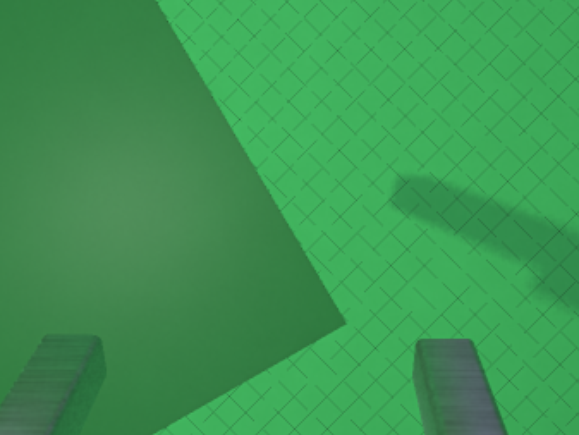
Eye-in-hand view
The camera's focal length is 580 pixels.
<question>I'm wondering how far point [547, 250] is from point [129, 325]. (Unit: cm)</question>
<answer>19.6 centimetres.</answer>
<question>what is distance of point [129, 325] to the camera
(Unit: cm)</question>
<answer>28.2 centimetres.</answer>
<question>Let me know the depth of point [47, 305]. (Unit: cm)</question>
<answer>28.4 centimetres.</answer>
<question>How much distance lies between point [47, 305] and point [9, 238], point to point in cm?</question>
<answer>3.6 centimetres.</answer>
